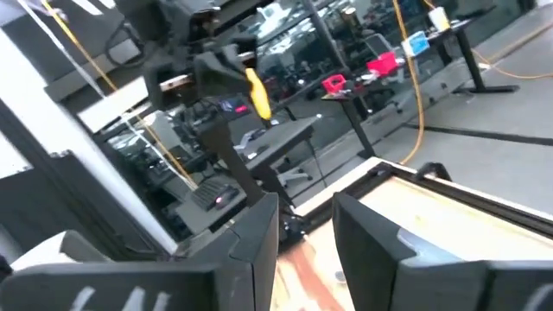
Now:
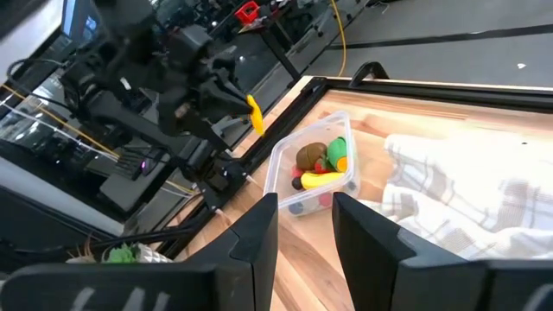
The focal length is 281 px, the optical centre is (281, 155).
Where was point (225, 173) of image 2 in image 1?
[286, 227]
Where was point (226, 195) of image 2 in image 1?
[283, 246]
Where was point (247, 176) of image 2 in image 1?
[304, 235]
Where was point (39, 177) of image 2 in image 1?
[128, 185]
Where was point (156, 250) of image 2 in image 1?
hidden
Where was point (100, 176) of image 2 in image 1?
[172, 197]
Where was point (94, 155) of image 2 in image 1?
[173, 176]
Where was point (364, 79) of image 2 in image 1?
[426, 175]
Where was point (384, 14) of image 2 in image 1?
[469, 103]
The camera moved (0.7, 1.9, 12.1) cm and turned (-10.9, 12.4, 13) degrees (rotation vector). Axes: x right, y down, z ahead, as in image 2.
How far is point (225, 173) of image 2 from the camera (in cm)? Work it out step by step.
Same point in image 1: (286, 227)
Lens distortion: small
With the camera's turn undone = (286, 227) rotated by (10.9, -12.4, -13) degrees = (236, 177)
Parallax in x = 236 − 225 = 11 px
Pixels from centre = 236 − 281 = -45 px
Depth = (focal length × move right − pixels from centre × move ahead) ÷ parallax = (281 × 0.7 − (-45) × 12.1) ÷ 11 = (196.7 − (-544.5)) ÷ 11 = 741.2 ÷ 11 = 67.4 cm
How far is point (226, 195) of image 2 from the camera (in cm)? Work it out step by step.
Same point in image 1: (283, 246)
Lens distortion: small
With the camera's turn undone = (283, 246) rotated by (10.9, -12.4, -13) degrees = (237, 195)
Parallax in x = 237 − 226 = 11 px
Pixels from centre = 237 − 281 = -44 px
Depth = (focal length × move right − pixels from centre × move ahead) ÷ parallax = (281 × 0.7 − (-44) × 12.1) ÷ 11 = (196.7 − (-532.4)) ÷ 11 = 729.1 ÷ 11 = 66.3 cm
